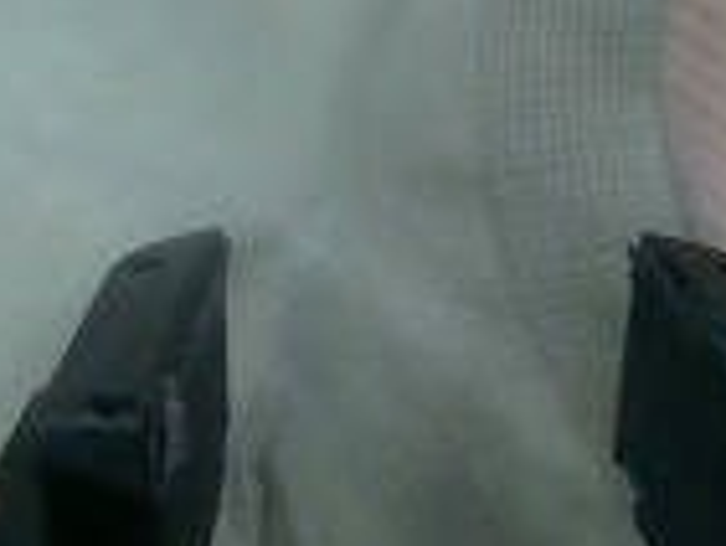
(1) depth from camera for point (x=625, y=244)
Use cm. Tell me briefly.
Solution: Estimated at 10.5 centimeters.
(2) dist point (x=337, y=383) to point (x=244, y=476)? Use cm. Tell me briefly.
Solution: Roughly 1.2 centimeters.
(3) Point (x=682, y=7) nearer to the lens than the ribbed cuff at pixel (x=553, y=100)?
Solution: No.
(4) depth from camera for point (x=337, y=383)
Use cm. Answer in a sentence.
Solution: Point (x=337, y=383) sits about 10.2 centimeters away.
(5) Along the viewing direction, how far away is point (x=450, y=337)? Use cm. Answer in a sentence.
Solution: Its depth is about 10.2 centimeters.
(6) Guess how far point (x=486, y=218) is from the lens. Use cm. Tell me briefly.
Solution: Depth: 11.3 centimeters.
